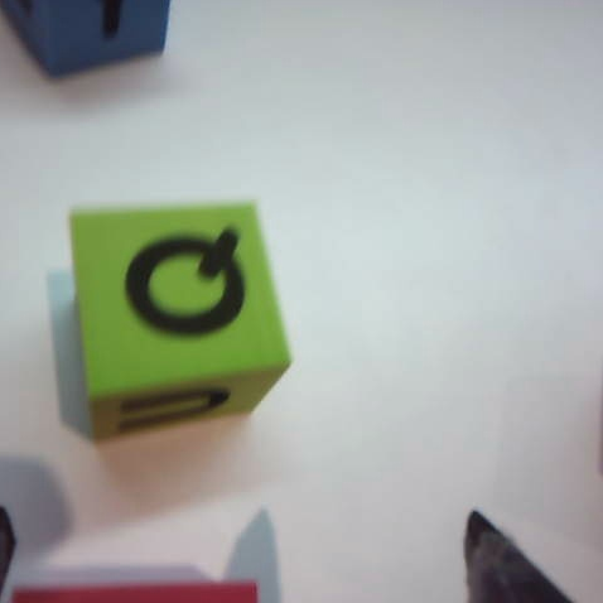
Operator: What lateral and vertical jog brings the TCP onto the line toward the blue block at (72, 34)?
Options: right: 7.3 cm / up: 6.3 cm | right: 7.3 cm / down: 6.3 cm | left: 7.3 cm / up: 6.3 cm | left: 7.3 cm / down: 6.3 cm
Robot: left: 7.3 cm / up: 6.3 cm
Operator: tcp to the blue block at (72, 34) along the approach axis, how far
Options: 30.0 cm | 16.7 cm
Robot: 16.7 cm
